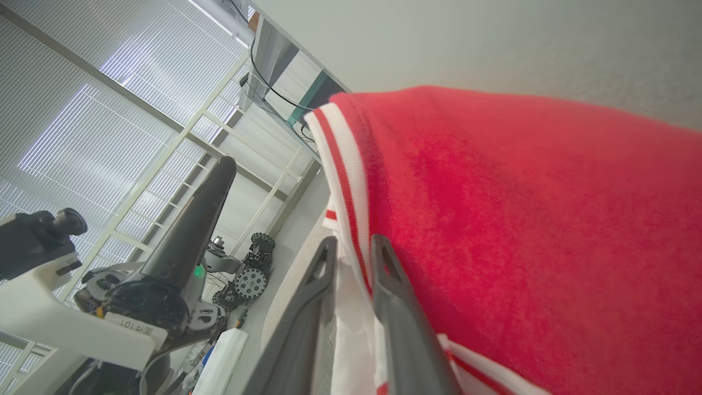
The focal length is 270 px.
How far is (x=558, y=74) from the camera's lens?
0.239 meters

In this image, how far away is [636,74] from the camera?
16.4 cm

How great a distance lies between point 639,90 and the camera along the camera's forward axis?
154 mm

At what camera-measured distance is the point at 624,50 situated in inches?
7.21

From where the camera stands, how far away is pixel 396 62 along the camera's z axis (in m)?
0.690

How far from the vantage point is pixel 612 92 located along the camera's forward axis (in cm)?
17.3

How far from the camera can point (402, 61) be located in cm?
68.2

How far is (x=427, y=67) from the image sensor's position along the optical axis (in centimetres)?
66.0
